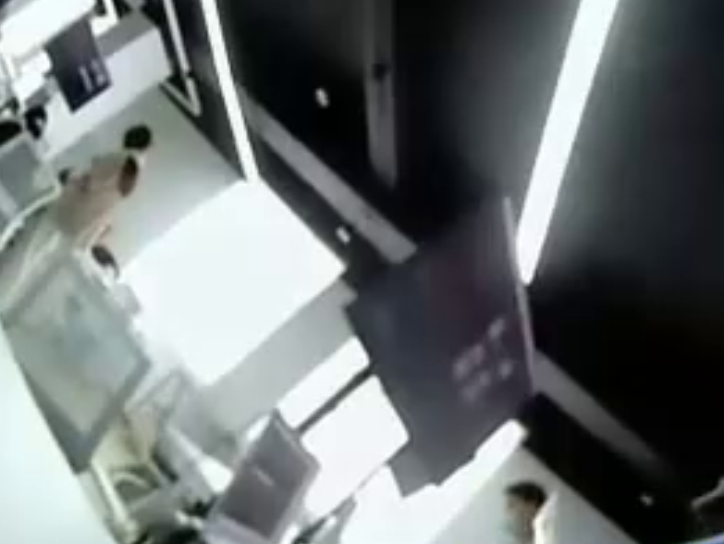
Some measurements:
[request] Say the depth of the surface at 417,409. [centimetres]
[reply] 106.7 centimetres
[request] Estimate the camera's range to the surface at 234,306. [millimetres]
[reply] 5318 millimetres
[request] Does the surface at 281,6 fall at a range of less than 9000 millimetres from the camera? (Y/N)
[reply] Y
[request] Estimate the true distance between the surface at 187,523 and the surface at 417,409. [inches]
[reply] 18.6 inches
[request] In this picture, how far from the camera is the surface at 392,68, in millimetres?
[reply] 3121 millimetres
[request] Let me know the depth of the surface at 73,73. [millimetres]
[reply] 3283 millimetres
